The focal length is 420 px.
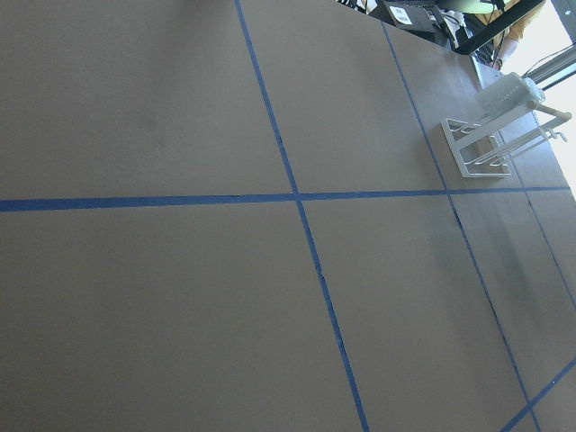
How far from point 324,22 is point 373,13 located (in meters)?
0.40

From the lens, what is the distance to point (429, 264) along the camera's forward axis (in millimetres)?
674

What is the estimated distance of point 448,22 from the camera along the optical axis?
55.46 inches

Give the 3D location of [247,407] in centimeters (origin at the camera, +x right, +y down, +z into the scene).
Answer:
(-3.8, 17.9, 39.6)

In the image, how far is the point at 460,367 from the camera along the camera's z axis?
62.5 cm

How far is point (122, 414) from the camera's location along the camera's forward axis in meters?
0.33

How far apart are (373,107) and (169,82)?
1.283 ft

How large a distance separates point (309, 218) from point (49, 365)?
0.33 m

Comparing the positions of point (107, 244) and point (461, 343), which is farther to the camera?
point (461, 343)

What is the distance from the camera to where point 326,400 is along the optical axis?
454 millimetres

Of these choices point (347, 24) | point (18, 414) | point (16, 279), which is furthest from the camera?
point (347, 24)

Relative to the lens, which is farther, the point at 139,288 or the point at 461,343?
the point at 461,343

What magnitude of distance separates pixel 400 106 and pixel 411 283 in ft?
1.20

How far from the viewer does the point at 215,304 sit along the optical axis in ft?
1.36

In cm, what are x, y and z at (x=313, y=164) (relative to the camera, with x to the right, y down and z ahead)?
(3.5, -7.6, 58.5)

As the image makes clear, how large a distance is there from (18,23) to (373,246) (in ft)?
1.59

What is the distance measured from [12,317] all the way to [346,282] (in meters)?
0.36

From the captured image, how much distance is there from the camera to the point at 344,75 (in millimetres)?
722

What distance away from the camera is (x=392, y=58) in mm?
868

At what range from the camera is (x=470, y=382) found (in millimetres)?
628

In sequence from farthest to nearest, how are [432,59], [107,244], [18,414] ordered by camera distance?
[432,59] > [107,244] > [18,414]

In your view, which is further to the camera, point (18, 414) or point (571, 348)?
point (571, 348)

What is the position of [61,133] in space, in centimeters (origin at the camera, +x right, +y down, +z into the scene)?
(-20.6, -7.7, 38.0)
